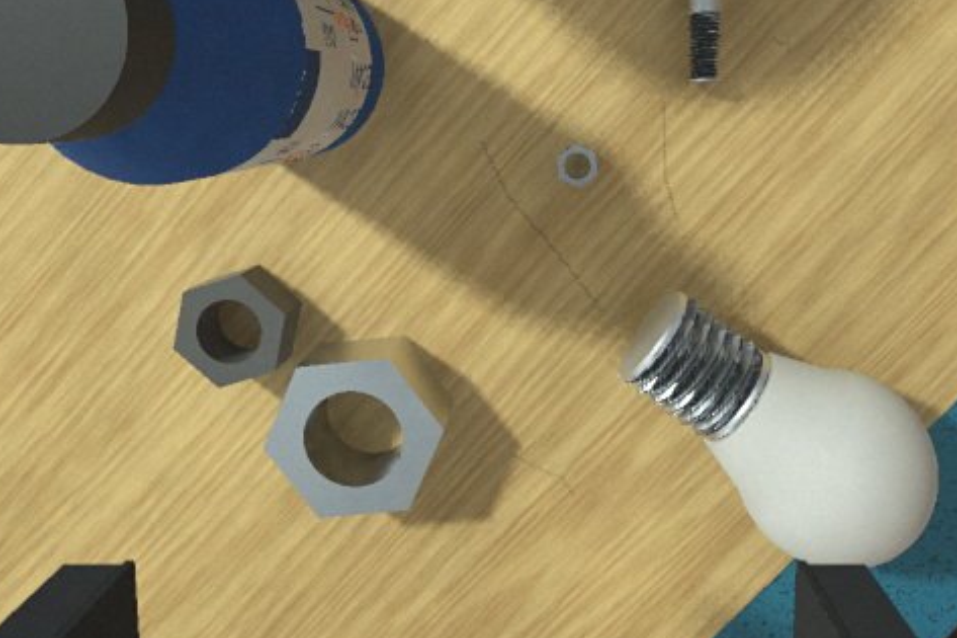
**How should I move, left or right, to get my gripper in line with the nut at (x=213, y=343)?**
Left.

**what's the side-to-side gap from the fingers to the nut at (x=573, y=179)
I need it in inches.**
Estimate: 0.7 in right.

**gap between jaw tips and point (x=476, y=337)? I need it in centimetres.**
My estimate: 11.0 cm.

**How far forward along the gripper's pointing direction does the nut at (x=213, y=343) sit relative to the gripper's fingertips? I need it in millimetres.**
Around 104 mm to go.

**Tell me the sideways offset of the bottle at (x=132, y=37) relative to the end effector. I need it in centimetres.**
Roughly 4.1 cm left for the bottle at (x=132, y=37).

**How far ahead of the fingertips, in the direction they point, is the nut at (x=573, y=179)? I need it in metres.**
0.104 m in the pointing direction.

